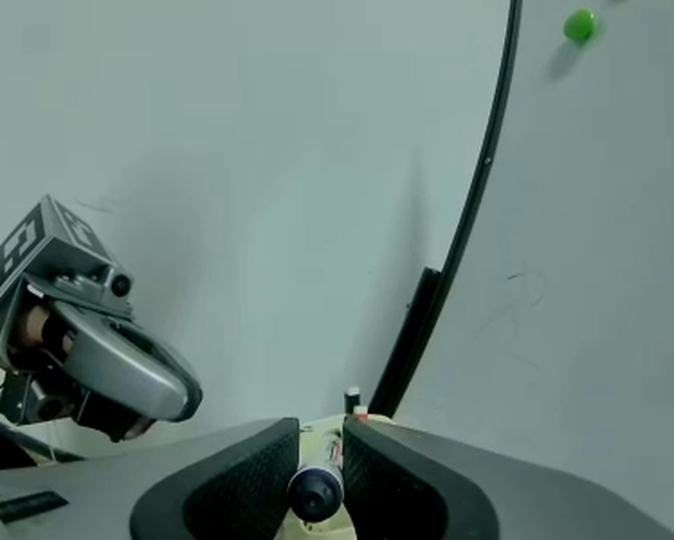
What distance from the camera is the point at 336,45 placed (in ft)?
1.793

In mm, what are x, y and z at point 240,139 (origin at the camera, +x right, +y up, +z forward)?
(-211, 291, 552)

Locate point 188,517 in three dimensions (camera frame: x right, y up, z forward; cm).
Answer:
(-3.0, -5.1, 3.9)

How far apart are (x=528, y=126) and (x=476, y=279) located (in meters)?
0.129

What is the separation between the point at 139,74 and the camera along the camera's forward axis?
469 millimetres

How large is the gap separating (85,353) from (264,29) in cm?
73.0

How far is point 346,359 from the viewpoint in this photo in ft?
2.354

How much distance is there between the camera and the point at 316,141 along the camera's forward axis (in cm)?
58.7

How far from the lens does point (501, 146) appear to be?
0.205m

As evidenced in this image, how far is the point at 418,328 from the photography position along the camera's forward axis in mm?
259

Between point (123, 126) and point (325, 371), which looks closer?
point (123, 126)

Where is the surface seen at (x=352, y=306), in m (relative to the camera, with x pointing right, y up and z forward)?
(0.039, -0.094, 0.688)

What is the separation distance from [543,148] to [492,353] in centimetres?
14.9

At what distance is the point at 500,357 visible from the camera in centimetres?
16.1

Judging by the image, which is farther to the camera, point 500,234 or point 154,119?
point 154,119

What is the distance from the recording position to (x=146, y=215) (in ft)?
1.765

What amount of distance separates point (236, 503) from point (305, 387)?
2.313 ft

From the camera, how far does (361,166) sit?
61.9cm

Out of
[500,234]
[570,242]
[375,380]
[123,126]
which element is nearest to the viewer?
[570,242]

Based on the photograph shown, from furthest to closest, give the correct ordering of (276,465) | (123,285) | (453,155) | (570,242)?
(453,155) > (123,285) > (570,242) > (276,465)

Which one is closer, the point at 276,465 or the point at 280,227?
the point at 276,465

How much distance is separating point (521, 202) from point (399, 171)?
503 millimetres

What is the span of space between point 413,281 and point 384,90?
19.14 inches
